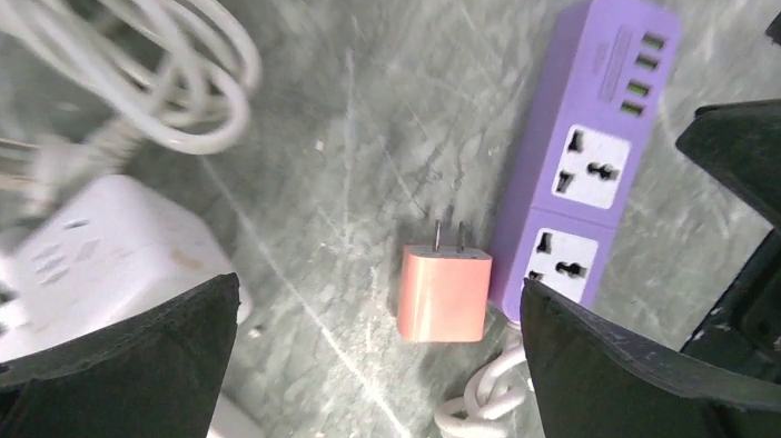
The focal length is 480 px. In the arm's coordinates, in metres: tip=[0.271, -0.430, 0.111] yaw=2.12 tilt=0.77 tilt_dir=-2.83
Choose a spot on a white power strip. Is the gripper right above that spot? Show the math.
White power strip: pixel (83, 259)
Where the gripper would land: (344, 237)
Offset right in the picture ~ -0.099 m
Offset up in the picture ~ 0.002 m
Picture right, in the arm's axes = (cos(yaw), sin(yaw)) = (cos(2.12), sin(2.12)) = (-0.522, 0.853)
Picture up, in the arm's axes = (-sin(yaw), cos(yaw)) = (-0.853, -0.522)
Move = offset right * picture right + offset up * picture up = -0.099 * (-0.522, 0.853) + 0.002 * (-0.853, -0.522) = (0.050, -0.085) m
Target = tip + move = (0.271, -0.430) + (0.050, -0.085) = (0.321, -0.515) m
Distance to move = sqrt(0.050**2 + (-0.085)**2) = 0.099 m
Lined up (within 0.02 m)? 0.099 >= 0.02, so no
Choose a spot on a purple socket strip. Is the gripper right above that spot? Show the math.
Purple socket strip: pixel (584, 198)
Where the gripper would land: (344, 237)
Offset right in the picture ~ 0.110 m
Offset up in the picture ~ 0.021 m
Picture right, in the arm's axes = (cos(yaw), sin(yaw)) = (cos(2.12), sin(2.12)) = (-0.522, 0.853)
Picture up, in the arm's axes = (-sin(yaw), cos(yaw)) = (-0.853, -0.522)
Move = offset right * picture right + offset up * picture up = 0.110 * (-0.522, 0.853) + 0.021 * (-0.853, -0.522) = (-0.075, 0.083) m
Target = tip + move = (0.271, -0.430) + (-0.075, 0.083) = (0.196, -0.347) m
Distance to move = sqrt((-0.075)**2 + 0.083**2) = 0.112 m
Lined up (within 0.02 m)? 0.112 >= 0.02, so no
